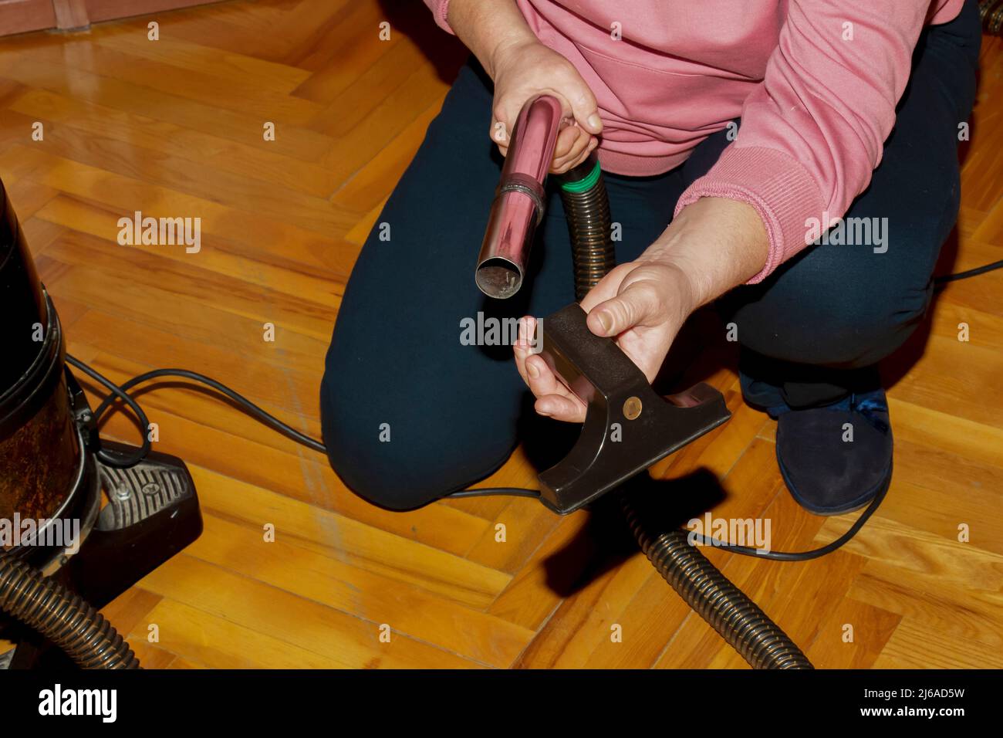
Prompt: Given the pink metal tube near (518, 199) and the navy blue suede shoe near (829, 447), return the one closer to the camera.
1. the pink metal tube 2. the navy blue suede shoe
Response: 1

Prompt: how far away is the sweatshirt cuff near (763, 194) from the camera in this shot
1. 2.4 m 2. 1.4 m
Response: 2

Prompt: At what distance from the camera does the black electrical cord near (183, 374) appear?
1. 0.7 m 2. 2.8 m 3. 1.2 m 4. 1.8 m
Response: 4

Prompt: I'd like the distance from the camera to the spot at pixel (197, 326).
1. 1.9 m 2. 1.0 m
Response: 1

